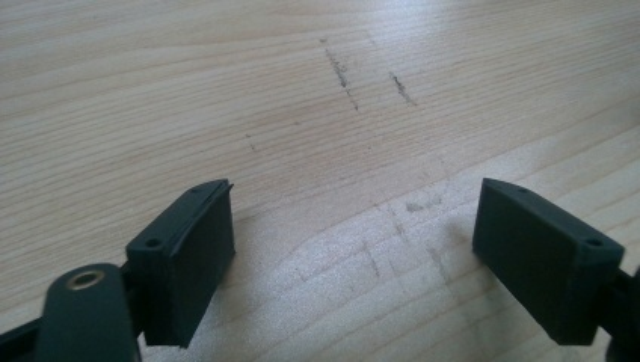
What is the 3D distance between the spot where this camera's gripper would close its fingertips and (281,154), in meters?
0.030

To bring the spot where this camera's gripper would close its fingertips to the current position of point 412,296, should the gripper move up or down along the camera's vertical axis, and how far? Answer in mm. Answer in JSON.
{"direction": "down", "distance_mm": 28}

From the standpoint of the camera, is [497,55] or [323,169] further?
[497,55]

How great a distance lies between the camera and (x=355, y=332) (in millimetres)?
92

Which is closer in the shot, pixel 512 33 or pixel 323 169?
pixel 323 169

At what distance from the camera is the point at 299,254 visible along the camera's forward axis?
0.102 m

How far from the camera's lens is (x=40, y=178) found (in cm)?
11.5

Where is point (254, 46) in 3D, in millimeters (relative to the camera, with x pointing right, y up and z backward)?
(-29, 59, -144)

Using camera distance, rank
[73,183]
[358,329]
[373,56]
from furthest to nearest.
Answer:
[373,56] → [73,183] → [358,329]

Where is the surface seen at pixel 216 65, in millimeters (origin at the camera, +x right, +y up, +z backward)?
(-44, 49, -139)

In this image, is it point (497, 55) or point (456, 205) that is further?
point (497, 55)

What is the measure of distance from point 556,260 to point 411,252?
0.140 feet

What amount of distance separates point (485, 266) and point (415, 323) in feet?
0.094

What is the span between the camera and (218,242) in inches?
3.16

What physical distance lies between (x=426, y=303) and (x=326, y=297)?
29 millimetres

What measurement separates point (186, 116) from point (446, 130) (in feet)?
0.328

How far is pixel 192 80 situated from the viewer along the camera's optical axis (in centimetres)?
13.5

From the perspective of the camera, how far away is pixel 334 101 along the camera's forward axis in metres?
0.129

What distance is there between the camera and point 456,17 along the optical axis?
5.98 inches

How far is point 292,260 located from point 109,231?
0.061 metres

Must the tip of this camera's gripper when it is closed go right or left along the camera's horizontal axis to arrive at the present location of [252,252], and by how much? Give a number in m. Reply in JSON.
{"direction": "left", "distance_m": 0.032}

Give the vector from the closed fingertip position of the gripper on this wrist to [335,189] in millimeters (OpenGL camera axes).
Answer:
(-5, 4, 0)

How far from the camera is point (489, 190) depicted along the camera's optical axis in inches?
3.26

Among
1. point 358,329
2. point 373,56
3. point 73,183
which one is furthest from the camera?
point 373,56

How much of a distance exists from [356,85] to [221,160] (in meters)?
0.062

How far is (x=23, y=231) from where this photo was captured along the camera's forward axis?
10.6cm

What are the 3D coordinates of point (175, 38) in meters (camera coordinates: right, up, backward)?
(-0.065, 0.064, -0.146)
